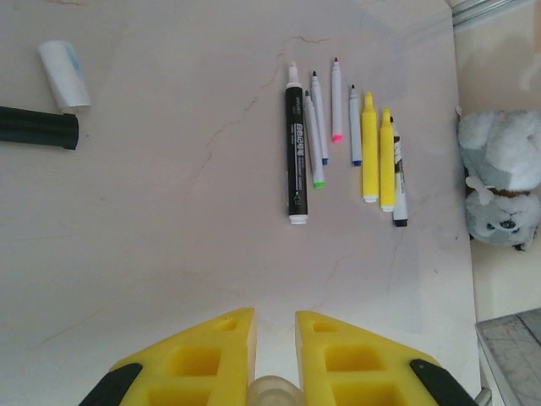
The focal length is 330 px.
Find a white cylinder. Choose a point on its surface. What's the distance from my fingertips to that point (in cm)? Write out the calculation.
Where the fingertips would meet: at (276, 326), depth ≈ 9.4 cm
White cylinder: at (59, 58), depth ≈ 15.6 cm
Forward = object depth − fingertip depth = 15.6 − 9.4 = 6.2 cm
Right of the fingertips ≈ -10.2 cm
Down from the fingertips ≈ -10.3 cm
Straight-line distance = √(forward² + right² + down²) = √(6.2² + (-10.2)² + (-10.3)²) = 15.8 cm
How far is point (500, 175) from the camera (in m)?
0.526
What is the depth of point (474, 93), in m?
0.640
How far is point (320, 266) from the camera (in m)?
0.296
